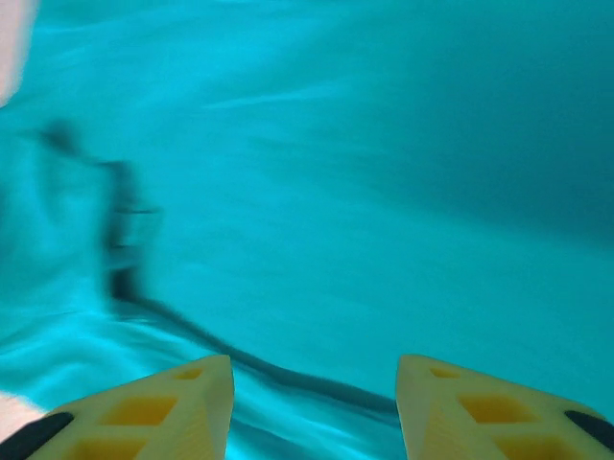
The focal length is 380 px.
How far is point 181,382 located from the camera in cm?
7.6

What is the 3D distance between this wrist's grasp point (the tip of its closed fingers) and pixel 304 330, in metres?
0.12

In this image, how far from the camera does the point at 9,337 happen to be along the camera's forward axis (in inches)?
11.63

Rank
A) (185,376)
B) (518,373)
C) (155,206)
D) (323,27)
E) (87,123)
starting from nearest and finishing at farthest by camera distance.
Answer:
1. (185,376)
2. (518,373)
3. (323,27)
4. (155,206)
5. (87,123)

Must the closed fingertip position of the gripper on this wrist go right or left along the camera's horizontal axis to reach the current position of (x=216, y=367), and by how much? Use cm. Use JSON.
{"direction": "left", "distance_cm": 2.2}

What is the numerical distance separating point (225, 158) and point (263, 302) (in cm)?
9.3

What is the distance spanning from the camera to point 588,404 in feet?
0.53

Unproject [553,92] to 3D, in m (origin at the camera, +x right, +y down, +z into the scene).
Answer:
(0.115, -0.067, 0.175)

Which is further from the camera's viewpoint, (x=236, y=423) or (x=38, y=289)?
(x=38, y=289)

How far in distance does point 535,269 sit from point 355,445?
0.412 ft

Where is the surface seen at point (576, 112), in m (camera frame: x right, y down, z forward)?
(0.123, -0.056, 0.170)

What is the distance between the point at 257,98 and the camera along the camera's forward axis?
0.23 m

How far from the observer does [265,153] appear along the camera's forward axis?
0.747 feet

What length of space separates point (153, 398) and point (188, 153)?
20.3cm

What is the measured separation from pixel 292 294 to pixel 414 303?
6.7cm

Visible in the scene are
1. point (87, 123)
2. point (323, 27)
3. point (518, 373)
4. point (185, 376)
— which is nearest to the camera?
point (185, 376)

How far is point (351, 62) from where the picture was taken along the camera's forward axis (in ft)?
0.70

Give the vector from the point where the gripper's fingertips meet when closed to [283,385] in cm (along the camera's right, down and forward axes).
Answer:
(-1.6, 5.2, 11.9)

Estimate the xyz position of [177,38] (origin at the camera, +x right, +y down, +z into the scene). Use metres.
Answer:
(-0.092, -0.137, 0.261)

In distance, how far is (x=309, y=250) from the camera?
0.21 metres

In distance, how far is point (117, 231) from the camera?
10.52 inches

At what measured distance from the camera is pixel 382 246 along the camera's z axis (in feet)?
0.65

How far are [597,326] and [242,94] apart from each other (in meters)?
0.22

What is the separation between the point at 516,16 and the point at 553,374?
17.1 centimetres

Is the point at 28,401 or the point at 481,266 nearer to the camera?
the point at 481,266

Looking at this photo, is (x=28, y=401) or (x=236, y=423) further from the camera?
(x=28, y=401)

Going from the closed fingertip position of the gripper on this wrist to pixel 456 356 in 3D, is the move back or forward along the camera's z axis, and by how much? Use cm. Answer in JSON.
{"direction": "forward", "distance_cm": 8.7}
